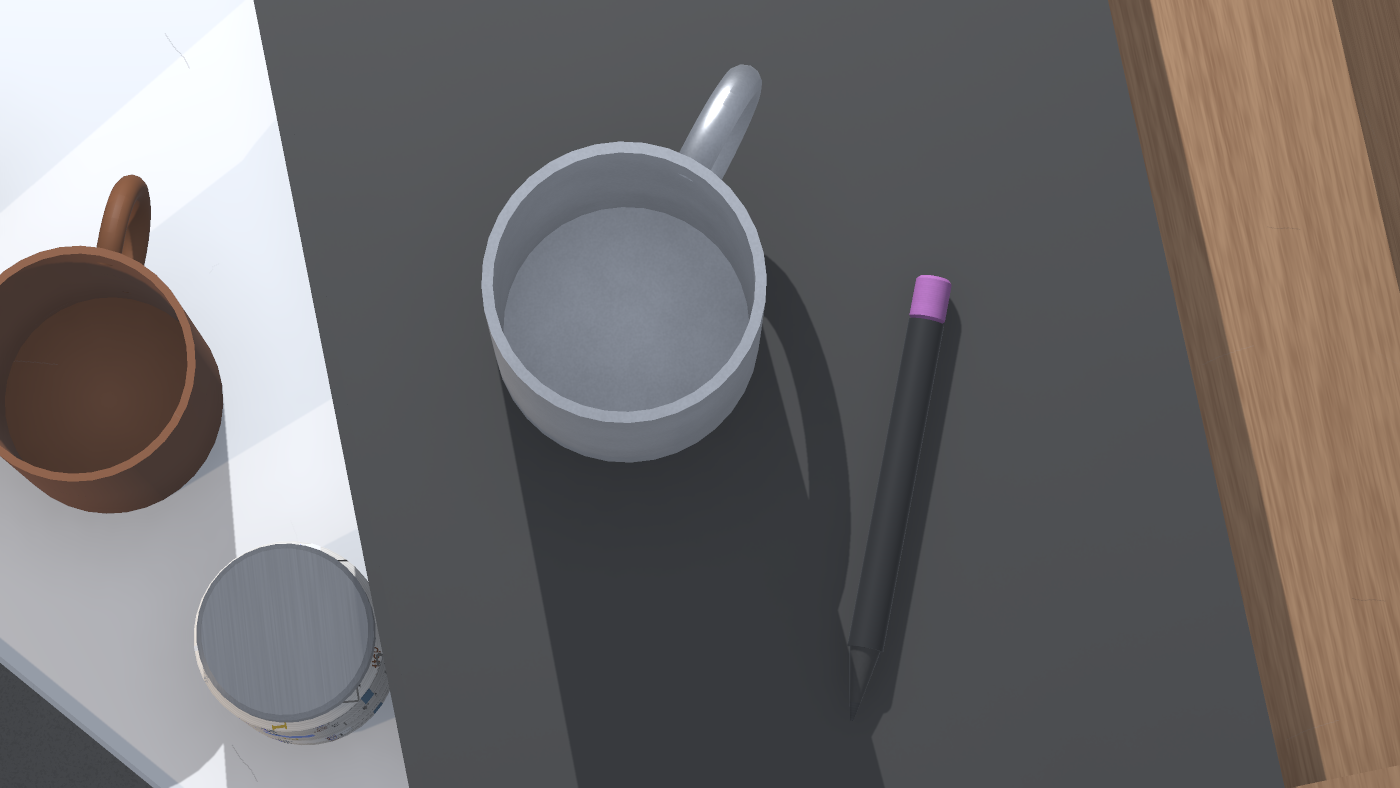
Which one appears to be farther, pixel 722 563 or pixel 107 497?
pixel 107 497

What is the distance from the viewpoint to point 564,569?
1.260 metres

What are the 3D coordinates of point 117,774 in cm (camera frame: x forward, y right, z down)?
(267.8, -35.1, 22.9)

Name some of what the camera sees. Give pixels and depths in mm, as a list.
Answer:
- jar (292, 643): 1635 mm

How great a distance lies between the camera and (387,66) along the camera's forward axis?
4.200 feet

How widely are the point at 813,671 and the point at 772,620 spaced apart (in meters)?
0.018

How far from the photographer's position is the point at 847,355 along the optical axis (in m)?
1.270

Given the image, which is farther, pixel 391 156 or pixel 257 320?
pixel 257 320

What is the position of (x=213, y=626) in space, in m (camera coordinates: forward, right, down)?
(1.636, -0.179, 0.086)

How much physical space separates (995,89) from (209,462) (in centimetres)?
56.2

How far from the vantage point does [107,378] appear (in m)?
1.755

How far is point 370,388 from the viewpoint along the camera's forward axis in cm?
126.7

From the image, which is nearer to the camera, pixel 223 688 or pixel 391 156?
pixel 391 156

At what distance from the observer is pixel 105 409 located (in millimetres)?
1754

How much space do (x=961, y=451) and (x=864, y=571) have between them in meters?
0.046

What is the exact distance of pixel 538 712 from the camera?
1.255m

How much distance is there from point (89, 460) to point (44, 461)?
0.70 inches

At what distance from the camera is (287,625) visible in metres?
1.636
